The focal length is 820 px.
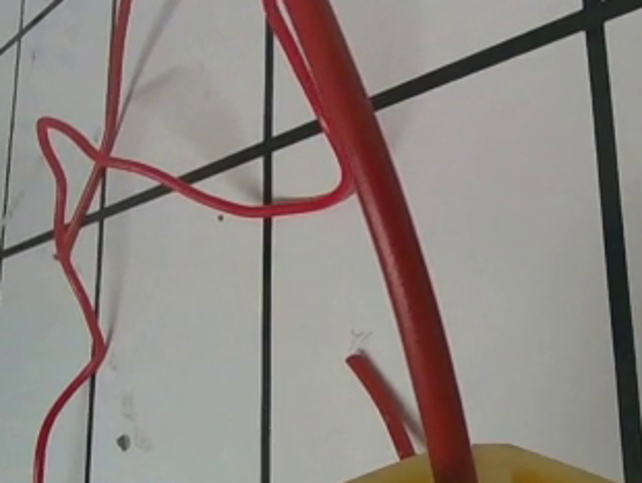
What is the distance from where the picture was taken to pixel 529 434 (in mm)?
138

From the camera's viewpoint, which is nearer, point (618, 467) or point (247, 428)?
point (618, 467)

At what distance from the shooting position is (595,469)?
0.127 metres

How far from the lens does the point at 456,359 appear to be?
0.502 feet

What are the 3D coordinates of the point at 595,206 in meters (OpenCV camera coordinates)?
(0.045, -0.006, 0.131)

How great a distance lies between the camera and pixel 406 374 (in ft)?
0.538

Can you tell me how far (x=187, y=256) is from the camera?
241mm

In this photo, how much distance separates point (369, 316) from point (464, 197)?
3.5 cm

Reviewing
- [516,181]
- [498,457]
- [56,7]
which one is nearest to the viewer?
[498,457]

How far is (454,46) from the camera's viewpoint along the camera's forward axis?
162mm

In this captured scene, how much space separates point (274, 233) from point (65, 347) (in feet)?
0.424

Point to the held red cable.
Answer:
[382, 222]

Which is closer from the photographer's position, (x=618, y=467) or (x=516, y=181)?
(x=618, y=467)

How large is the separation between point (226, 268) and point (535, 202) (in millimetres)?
103

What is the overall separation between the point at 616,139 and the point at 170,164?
0.515 feet

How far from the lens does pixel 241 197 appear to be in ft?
0.724

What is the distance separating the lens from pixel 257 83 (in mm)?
220

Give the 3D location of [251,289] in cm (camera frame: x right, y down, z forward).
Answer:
(-1.7, 1.2, 21.2)
